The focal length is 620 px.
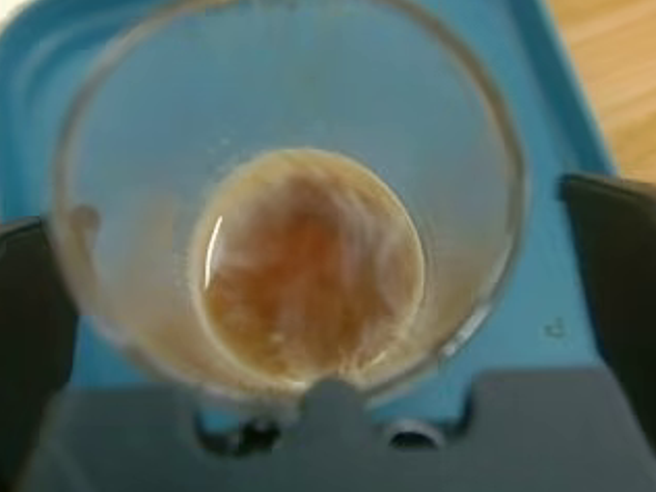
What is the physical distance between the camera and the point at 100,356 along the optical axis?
0.170m

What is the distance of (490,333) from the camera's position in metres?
0.171

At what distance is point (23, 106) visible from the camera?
19.1 centimetres

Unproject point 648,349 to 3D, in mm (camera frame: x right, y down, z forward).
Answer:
(48, 15, 92)

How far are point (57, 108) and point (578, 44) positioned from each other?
0.165 meters

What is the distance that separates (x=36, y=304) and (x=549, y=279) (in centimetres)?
13.3

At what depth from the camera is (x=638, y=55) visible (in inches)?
7.75

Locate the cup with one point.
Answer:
(287, 187)

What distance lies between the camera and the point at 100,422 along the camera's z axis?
2.16 inches

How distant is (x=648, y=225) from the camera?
9.3 cm

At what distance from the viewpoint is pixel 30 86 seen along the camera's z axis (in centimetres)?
19.2

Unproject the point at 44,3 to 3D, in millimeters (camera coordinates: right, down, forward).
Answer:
(-87, -75, 190)

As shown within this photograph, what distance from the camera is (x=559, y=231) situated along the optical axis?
0.178m
